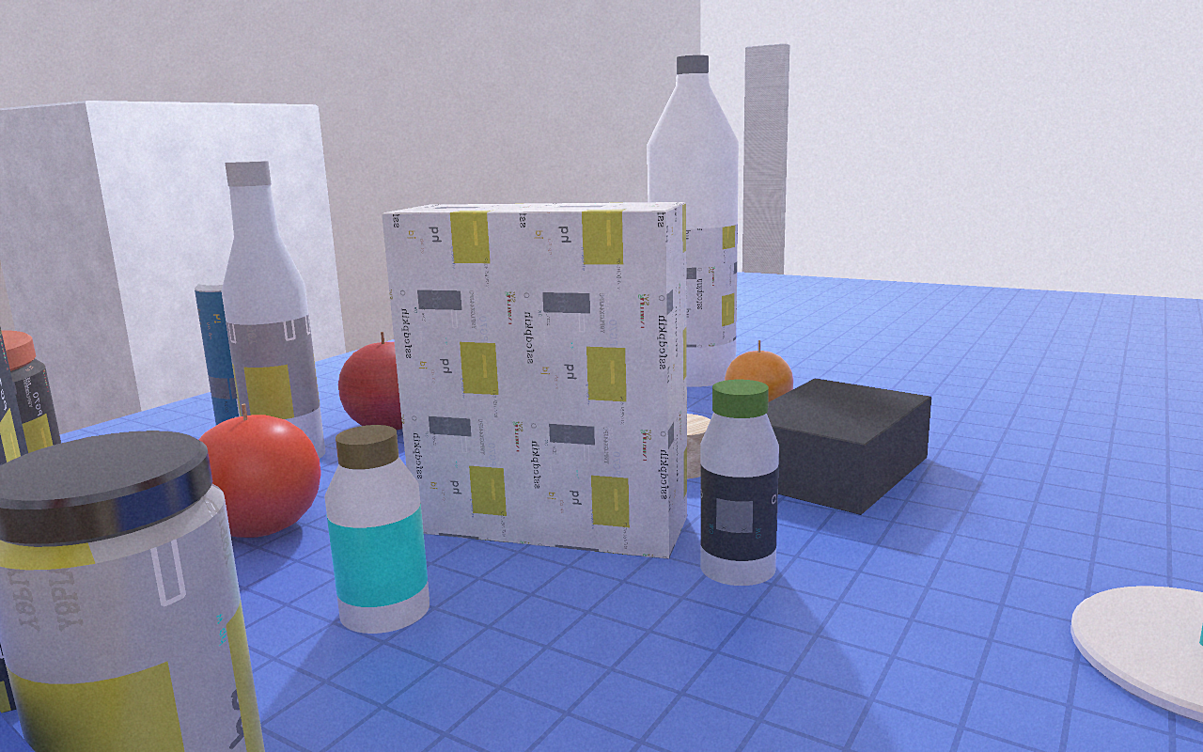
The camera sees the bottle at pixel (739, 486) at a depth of 459 mm.
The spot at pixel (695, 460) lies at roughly 622 mm from the camera.
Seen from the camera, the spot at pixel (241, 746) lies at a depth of 304 mm.
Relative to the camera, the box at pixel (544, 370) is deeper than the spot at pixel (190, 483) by 217 mm.
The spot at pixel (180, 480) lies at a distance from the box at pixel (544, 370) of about 246 mm.
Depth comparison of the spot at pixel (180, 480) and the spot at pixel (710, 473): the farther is the spot at pixel (710, 473).
